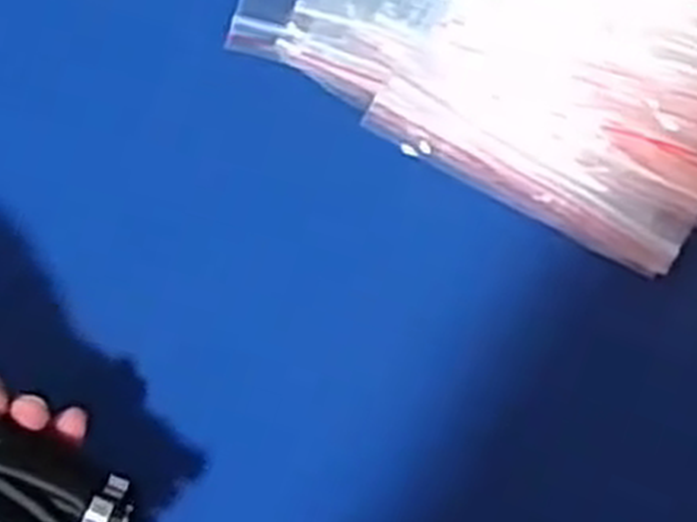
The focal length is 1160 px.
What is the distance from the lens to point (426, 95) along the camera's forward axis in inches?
22.59

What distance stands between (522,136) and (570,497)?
0.171 metres

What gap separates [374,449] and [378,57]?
0.645 ft

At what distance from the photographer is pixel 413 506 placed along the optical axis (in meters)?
0.519

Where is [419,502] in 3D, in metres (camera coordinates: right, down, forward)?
(0.031, 0.107, 0.519)

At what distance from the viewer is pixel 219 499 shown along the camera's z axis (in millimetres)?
521

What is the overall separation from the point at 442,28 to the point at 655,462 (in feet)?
0.773

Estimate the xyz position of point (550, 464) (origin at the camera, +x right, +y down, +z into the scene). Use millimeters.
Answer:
(90, 91, 527)

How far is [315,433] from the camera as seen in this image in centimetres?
53.4

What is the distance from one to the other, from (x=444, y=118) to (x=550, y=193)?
6.4 centimetres

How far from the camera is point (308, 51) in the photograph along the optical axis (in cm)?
59.1

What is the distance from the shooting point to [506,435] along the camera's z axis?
1.726ft

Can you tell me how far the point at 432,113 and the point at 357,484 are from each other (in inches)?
7.23

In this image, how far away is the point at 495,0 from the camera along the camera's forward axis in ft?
1.962

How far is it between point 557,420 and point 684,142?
0.141 meters

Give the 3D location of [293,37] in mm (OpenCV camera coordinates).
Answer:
(-28, -115, 594)

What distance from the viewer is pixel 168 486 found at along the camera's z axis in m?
0.520

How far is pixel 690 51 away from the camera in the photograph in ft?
1.757
